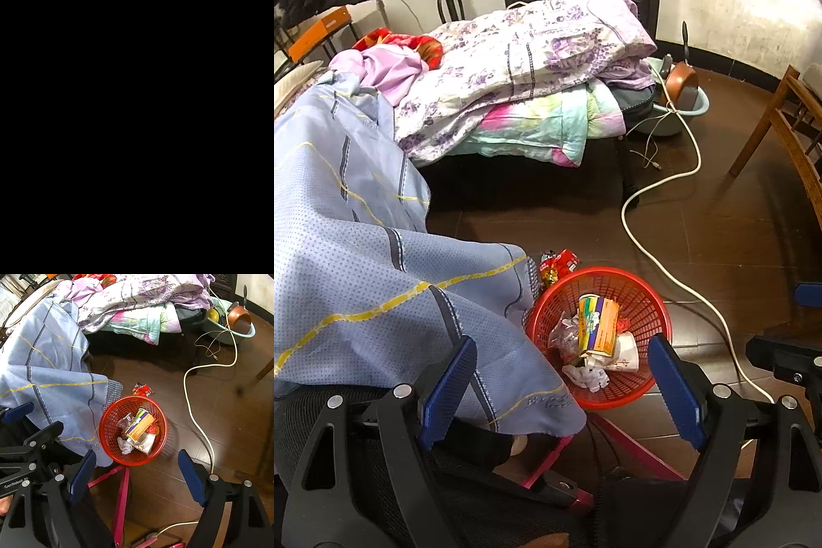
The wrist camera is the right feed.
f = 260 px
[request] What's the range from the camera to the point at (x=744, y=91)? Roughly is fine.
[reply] About 33 in.
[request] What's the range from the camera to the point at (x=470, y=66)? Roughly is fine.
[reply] About 13 in.
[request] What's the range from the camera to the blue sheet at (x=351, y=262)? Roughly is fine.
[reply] About 4 in.
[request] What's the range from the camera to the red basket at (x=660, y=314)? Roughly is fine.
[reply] About 14 in.
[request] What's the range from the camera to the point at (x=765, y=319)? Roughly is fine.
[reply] About 19 in.
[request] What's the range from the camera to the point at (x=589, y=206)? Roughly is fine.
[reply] About 25 in.
